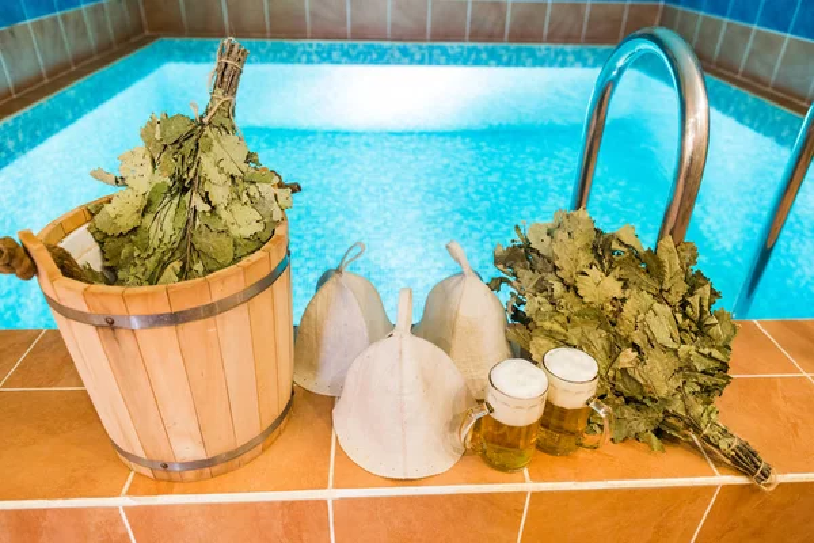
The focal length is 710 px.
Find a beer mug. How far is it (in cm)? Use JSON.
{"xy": [508, 416], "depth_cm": 103.4}
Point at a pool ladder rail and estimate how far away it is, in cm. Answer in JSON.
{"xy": [688, 120], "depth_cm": 111.5}
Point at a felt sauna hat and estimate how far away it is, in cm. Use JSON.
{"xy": [402, 405], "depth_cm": 108.2}
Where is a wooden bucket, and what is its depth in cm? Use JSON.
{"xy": [179, 359], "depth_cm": 94.4}
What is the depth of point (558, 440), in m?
1.14
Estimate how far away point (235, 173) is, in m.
1.00
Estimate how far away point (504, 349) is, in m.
1.23
